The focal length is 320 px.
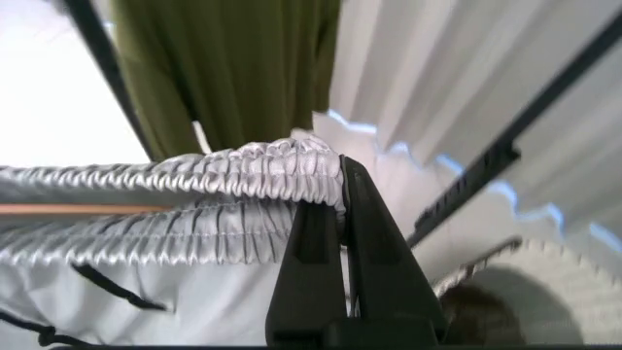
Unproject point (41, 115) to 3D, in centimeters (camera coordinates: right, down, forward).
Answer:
(-109.9, -24.3, 128.2)

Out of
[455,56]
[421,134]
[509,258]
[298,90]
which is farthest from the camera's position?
[421,134]

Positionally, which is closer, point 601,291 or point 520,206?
point 601,291

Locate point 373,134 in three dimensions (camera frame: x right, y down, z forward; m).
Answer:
(0.289, -0.171, 1.358)

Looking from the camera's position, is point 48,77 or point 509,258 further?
point 48,77

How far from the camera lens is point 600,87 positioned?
87.6 centimetres

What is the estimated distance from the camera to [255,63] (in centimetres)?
46.0

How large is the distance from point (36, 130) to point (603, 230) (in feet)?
7.67

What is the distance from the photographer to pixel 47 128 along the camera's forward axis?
49.26 inches

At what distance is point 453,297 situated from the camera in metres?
0.99

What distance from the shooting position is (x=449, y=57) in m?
0.97

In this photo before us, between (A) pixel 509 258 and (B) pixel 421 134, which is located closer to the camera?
(A) pixel 509 258

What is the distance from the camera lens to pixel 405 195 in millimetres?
1287

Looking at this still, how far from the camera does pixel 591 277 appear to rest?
693 mm

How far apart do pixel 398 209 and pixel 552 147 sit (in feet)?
1.88

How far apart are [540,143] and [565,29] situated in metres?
0.43

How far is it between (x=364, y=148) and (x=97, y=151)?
1094mm

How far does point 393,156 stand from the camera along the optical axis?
54.59 inches

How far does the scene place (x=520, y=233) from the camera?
1276mm

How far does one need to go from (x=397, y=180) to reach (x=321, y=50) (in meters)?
0.85

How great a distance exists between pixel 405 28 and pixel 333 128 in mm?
566

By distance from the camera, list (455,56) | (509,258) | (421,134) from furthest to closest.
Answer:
(421,134) → (455,56) → (509,258)

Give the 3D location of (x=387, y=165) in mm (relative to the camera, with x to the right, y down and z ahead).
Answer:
(348, -37, 1358)
